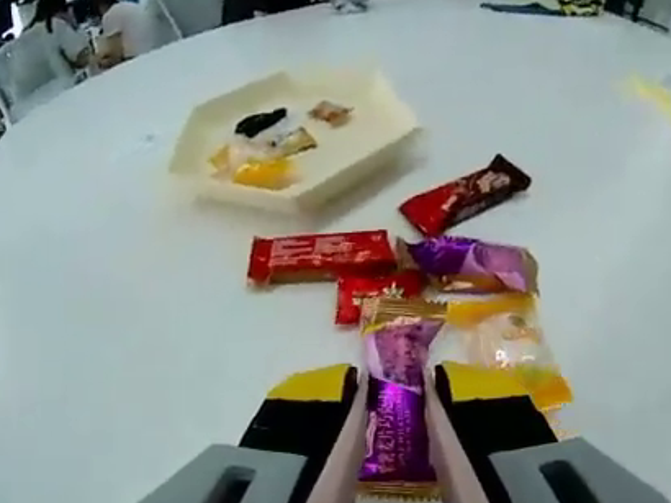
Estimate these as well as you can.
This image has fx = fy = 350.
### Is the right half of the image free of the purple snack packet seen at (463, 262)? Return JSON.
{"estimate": "no"}

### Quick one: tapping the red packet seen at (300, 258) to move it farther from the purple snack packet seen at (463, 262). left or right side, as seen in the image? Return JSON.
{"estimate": "right"}

